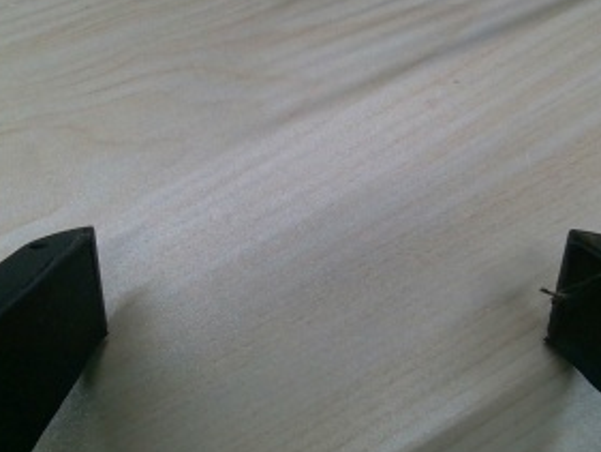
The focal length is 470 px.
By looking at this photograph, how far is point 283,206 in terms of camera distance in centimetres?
11.4

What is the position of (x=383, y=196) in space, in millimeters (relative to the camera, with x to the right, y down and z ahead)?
(20, -7, 116)

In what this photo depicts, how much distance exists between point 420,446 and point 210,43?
11.8 cm

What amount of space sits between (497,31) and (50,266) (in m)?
0.14

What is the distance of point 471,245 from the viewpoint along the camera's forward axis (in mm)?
111

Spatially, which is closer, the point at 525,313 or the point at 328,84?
the point at 525,313

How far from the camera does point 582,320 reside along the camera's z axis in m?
0.08

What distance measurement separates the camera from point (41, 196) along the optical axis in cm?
11.3

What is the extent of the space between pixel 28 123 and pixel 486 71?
128 millimetres

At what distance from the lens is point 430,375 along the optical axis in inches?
3.86

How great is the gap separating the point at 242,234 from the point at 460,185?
0.06 meters

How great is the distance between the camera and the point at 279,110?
0.414 ft

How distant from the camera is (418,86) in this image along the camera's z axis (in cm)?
13.1

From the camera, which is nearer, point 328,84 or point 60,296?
point 60,296

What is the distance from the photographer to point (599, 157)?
12.2cm

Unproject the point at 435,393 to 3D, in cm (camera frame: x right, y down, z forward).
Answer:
(2.8, 3.4, 9.7)

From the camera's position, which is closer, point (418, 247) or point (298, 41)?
point (418, 247)

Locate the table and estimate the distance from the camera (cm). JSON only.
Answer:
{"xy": [291, 127], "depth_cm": 12.4}
